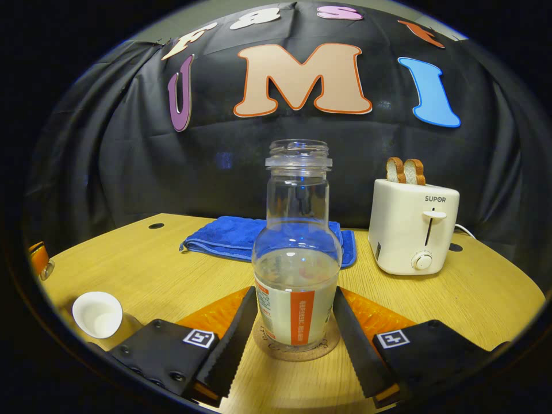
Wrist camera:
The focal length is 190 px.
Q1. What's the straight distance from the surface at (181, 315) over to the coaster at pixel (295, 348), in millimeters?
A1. Around 142 mm, point to point.

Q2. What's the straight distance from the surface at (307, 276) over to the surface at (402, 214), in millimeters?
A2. Around 195 mm, point to point.

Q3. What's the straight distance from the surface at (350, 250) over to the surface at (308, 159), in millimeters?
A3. Around 269 mm, point to point.

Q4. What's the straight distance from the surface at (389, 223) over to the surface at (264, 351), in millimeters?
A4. Around 241 mm, point to point.

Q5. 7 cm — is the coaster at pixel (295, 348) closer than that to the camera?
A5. No.

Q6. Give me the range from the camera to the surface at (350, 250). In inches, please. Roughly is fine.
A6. It's 12 in away.

